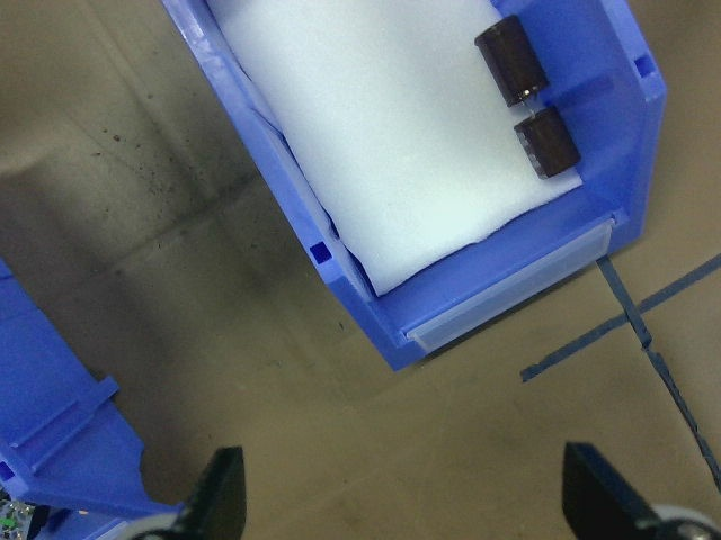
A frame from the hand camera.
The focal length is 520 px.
How far into the scene is pixel (579, 72), counting from the camera (centimeters)?

31.4 cm

Please determine how far apart pixel (46, 514) and pixel (579, 72) are. (in centimeters)

48.7 cm

Which is the more distant of pixel (356, 389) and pixel (24, 464)?

pixel (356, 389)

Estimate how far from the lens pixel (46, 514) is. (in centimeters)

39.2 cm

